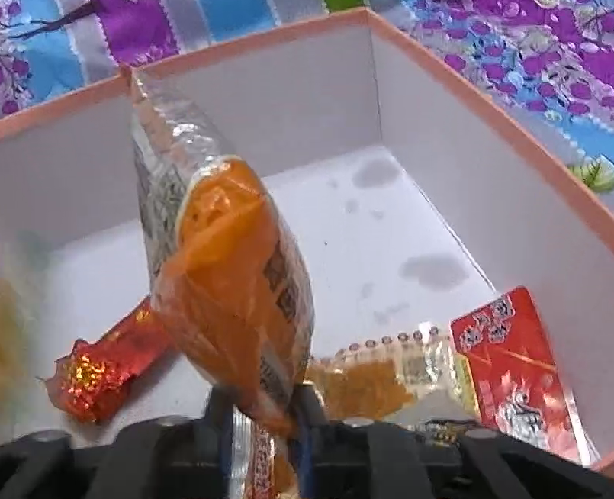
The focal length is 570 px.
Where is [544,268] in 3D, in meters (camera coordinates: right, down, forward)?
(0.115, 0.009, 0.256)

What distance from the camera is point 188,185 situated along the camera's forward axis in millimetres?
99

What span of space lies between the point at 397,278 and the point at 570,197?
148 mm

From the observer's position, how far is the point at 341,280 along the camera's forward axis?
0.356 m

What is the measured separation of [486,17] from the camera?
0.568m

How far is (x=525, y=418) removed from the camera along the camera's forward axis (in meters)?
0.250

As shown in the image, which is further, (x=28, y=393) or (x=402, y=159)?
(x=402, y=159)

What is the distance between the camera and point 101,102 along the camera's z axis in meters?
0.369

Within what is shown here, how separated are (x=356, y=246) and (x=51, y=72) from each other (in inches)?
16.85

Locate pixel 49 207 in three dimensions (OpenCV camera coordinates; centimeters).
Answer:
(-19.6, -3.3, 40.1)

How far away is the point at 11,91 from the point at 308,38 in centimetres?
38.2

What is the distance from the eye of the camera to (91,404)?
0.944ft

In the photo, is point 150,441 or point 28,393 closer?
point 150,441

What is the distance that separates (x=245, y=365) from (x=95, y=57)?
589mm

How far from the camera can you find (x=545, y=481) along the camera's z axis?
0.077m

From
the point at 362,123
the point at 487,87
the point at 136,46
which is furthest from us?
the point at 136,46

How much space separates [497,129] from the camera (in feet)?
0.855

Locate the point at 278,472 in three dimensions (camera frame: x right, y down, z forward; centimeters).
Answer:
(-1.2, 10.2, 24.5)

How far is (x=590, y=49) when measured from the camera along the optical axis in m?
0.494

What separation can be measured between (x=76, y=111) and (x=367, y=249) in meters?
0.222

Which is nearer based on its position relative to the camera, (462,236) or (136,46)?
(462,236)

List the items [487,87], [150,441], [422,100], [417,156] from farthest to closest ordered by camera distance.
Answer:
1. [487,87]
2. [417,156]
3. [422,100]
4. [150,441]

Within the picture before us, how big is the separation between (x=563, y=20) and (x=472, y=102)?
0.386 m
